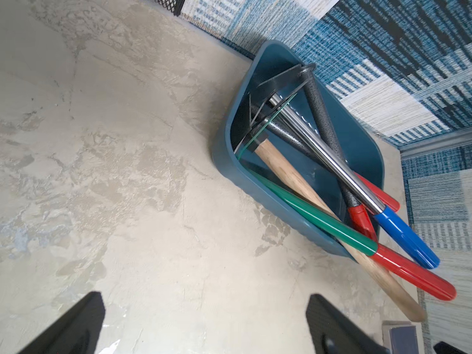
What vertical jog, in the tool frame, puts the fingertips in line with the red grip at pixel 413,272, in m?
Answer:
0.148 m down.
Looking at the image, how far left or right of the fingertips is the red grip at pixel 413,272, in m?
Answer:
0.287 m to the right.
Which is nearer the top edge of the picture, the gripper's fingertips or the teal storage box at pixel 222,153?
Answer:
The teal storage box at pixel 222,153.
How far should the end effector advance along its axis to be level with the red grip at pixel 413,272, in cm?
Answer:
14.8 cm.
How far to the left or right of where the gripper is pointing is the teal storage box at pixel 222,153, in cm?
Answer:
2.0 cm to the right.
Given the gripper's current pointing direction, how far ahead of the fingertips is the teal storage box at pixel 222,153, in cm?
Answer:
21.4 cm.
